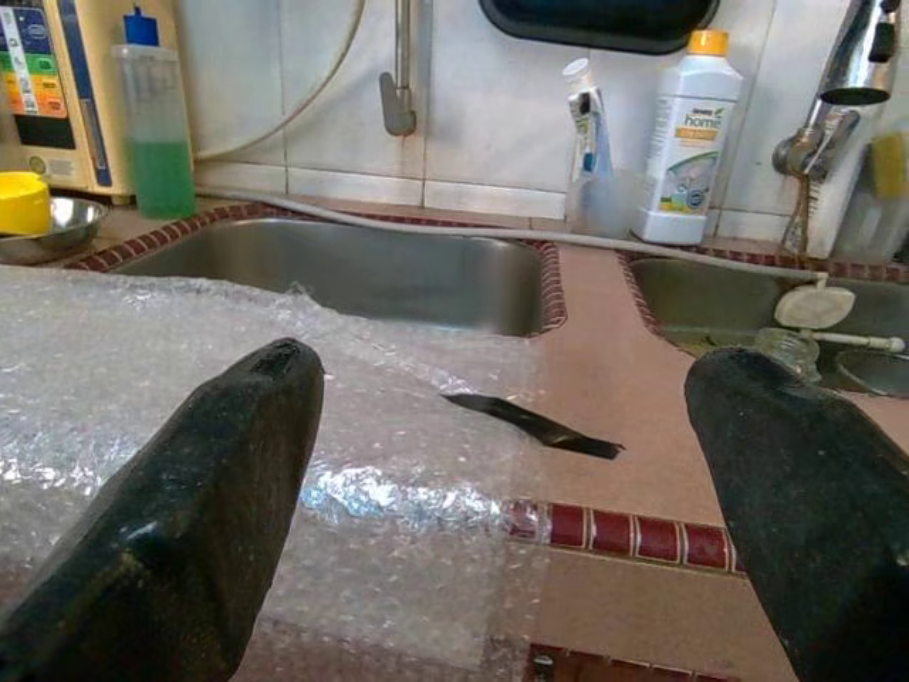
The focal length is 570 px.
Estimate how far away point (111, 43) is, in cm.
57.7
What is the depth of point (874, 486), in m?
0.062
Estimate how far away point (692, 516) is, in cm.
25.2
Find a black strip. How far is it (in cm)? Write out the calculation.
Position in the image: (533, 424)
Edge pixels: (452, 393), (616, 458)
Apparent size = √((616 − 452)² + (458 − 393)²) = 176 px
Actual size ≈ 8.9 cm
Distance = focal length × actual size / apparent size = 570 × 8.9 / 176 = 28.8 cm
